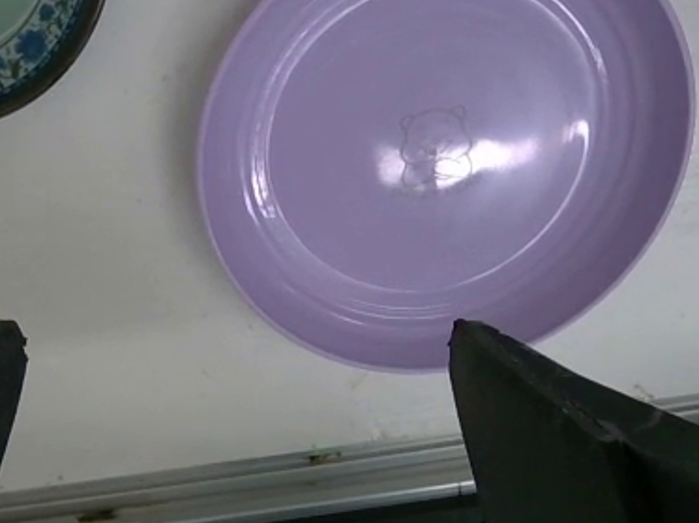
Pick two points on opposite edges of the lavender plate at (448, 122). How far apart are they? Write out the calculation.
True size ≈ 19.3 cm
Edge pixels: (203, 209), (687, 58)
Apparent size = √((687 - 203)² + (209 - 58)²) = 507 px
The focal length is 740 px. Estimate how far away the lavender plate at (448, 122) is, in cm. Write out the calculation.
Depth = focal length · true size / apparent size = 740 · 19.3 / 507 = 28.2 cm
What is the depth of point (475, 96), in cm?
29.8
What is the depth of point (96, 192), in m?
0.316
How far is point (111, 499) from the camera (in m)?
0.405
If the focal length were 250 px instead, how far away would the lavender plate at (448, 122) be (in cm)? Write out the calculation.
Depth = focal length · true size / apparent size = 250 · 19.3 / 507 = 9.5 cm
